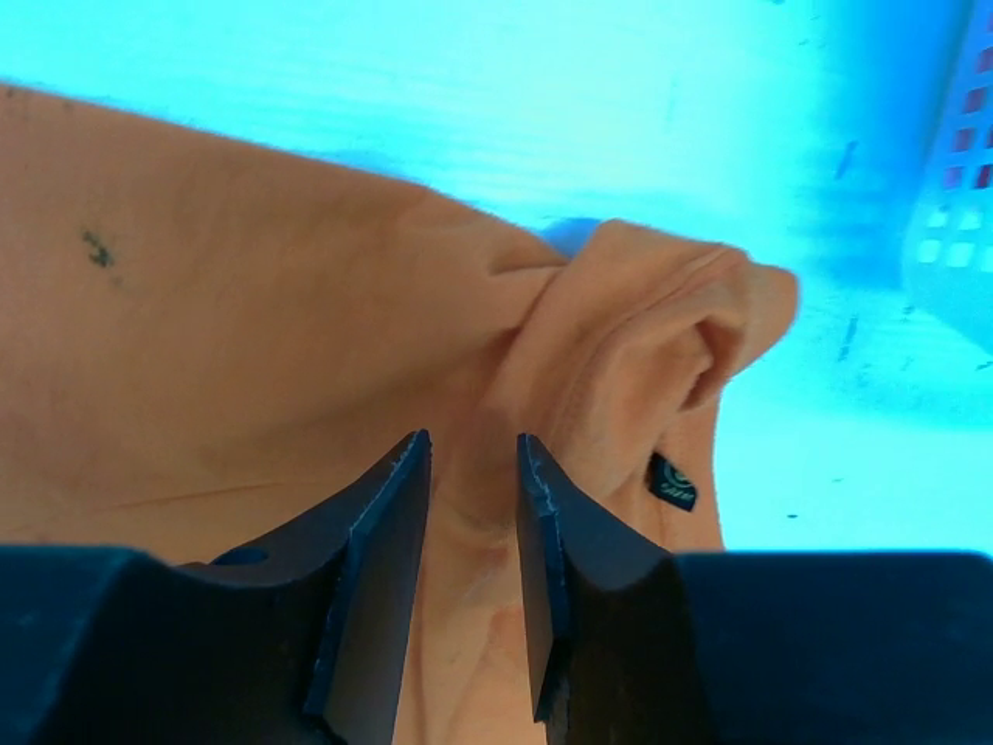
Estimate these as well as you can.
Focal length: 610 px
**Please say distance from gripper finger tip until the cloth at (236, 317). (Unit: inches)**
3.0in.

